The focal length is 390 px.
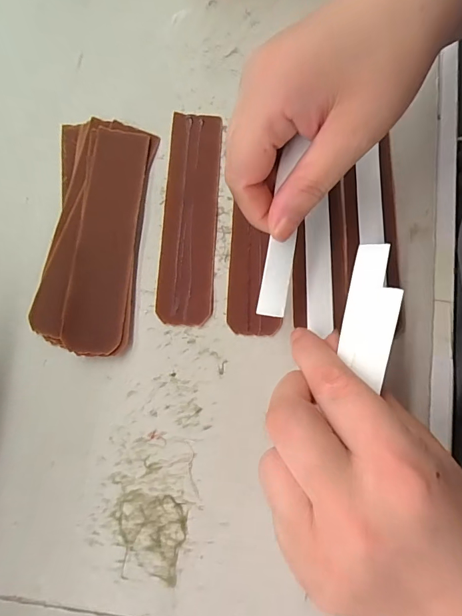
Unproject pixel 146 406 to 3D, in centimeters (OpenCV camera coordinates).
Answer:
(-4.7, 5.4, 21.4)

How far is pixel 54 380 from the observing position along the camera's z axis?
8.56 inches

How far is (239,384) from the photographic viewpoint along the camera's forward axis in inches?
8.59

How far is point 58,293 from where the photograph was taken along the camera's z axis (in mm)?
220

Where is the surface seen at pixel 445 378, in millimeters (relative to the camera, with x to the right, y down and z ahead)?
(124, 41, 224)

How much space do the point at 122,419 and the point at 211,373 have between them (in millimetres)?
54

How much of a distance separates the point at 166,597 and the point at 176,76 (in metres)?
0.307

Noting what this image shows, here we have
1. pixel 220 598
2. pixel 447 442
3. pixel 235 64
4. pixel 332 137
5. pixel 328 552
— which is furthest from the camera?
pixel 235 64

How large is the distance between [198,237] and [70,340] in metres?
0.094

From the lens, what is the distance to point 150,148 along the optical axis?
248 millimetres

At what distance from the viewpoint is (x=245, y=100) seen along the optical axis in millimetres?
170

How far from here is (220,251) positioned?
0.770 feet

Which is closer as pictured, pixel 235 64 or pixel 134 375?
pixel 134 375

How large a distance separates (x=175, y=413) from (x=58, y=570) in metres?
0.095

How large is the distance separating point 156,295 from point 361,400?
128 mm

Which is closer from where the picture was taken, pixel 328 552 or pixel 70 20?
pixel 328 552

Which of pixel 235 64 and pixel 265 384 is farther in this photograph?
pixel 235 64

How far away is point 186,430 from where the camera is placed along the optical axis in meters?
0.212

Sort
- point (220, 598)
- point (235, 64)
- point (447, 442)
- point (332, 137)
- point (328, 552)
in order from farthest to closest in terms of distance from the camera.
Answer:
point (235, 64), point (447, 442), point (220, 598), point (332, 137), point (328, 552)

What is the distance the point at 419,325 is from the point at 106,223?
19.5 centimetres

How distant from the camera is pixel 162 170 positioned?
0.805 feet

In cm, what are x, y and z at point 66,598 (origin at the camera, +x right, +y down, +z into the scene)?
(-8.1, 14.3, 19.2)

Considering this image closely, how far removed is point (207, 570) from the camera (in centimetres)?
19.7
